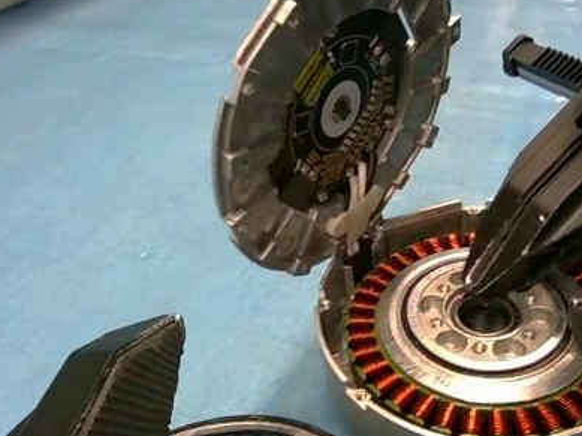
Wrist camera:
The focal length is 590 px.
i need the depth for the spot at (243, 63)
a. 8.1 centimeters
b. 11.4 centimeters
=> b
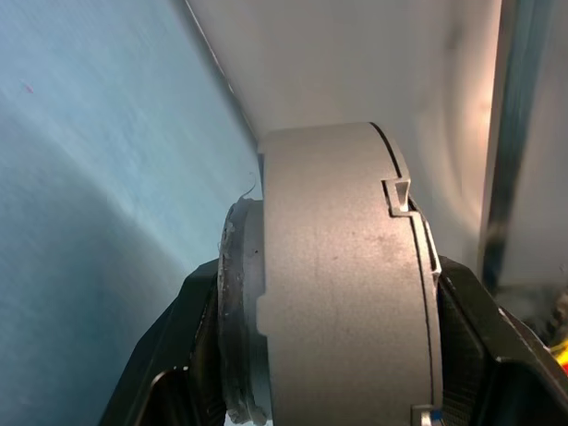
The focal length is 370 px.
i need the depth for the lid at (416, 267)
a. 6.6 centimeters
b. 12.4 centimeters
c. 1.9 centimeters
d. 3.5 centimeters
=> a
